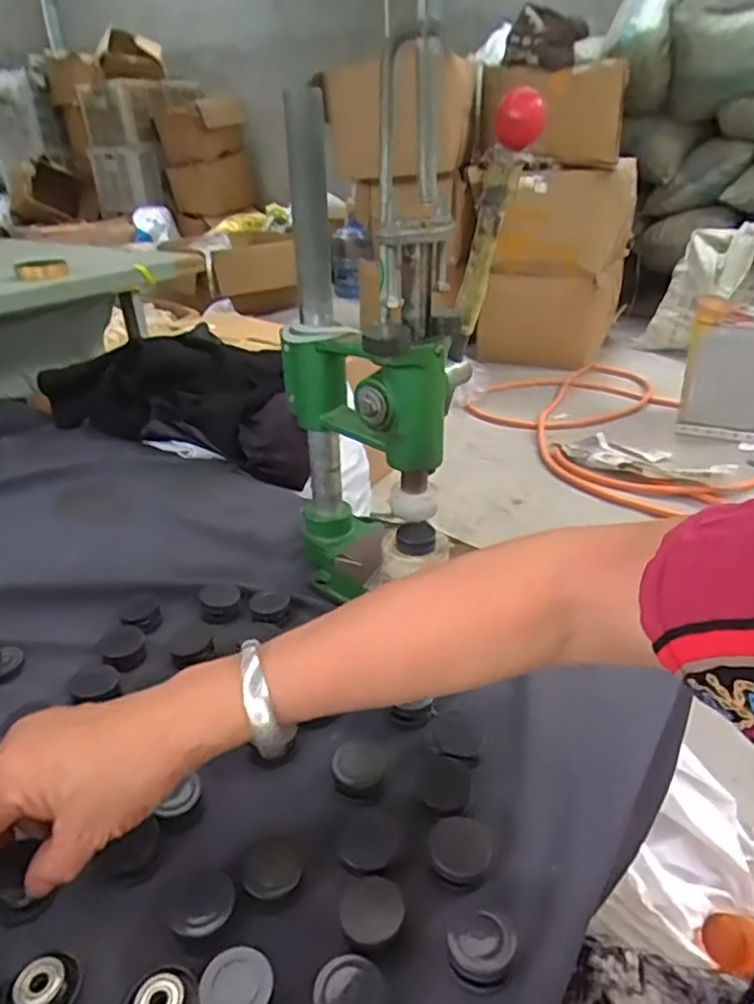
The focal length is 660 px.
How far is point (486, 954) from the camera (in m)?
0.304
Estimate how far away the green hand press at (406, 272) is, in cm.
52.8
